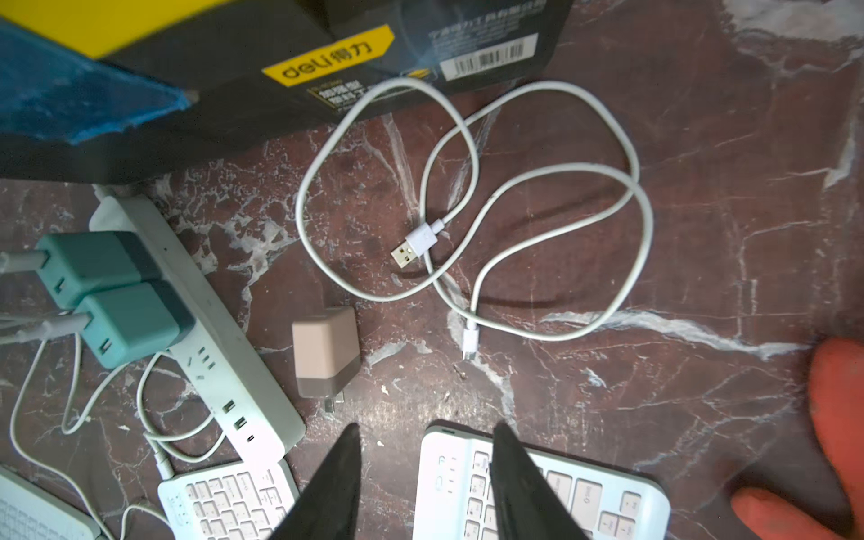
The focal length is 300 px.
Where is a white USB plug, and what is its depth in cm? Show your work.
Location: (418, 242)
Edge pixels: (395, 261), (442, 222)
Size in pixels = sqrt((442 - 395)^2 + (261 - 222)^2) = 61 px
Actual size ≈ 3.8 cm
Depth = focal length * actual size / size in pixels = 300 * 3.8 / 61 = 18.7 cm
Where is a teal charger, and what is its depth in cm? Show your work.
Location: (142, 319)
Edge pixels: (123, 287), (148, 355)
Size in pixels = sqrt((148 - 123)^2 + (355 - 287)^2) = 72 px
Actual size ≈ 4.4 cm
Depth = focal length * actual size / size in pixels = 300 * 4.4 / 72 = 18.3 cm
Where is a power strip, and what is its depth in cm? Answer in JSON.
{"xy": [238, 389], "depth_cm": 21.9}
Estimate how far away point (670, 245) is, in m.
0.165
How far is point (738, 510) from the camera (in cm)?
16.7
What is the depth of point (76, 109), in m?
0.099
